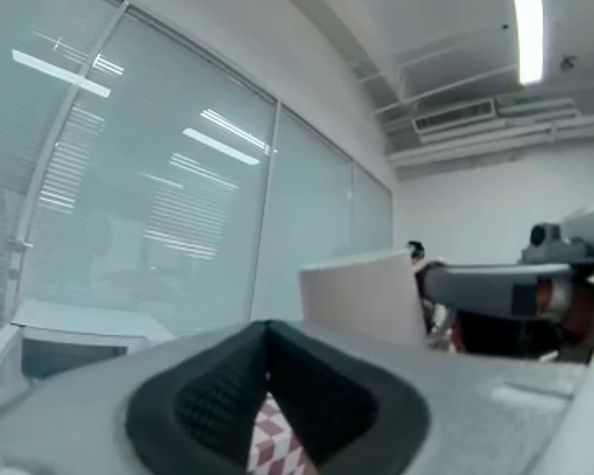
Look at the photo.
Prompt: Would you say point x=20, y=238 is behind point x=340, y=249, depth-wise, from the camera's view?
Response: no

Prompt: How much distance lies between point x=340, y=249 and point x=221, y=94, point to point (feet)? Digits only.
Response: 5.3

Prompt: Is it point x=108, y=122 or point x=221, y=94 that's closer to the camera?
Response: point x=108, y=122

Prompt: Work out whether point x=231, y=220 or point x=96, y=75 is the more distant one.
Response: point x=231, y=220

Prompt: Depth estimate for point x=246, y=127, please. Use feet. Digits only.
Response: 4.8

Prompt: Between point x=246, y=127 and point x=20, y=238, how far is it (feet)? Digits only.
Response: 4.4

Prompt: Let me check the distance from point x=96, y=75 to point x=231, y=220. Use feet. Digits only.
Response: 3.3

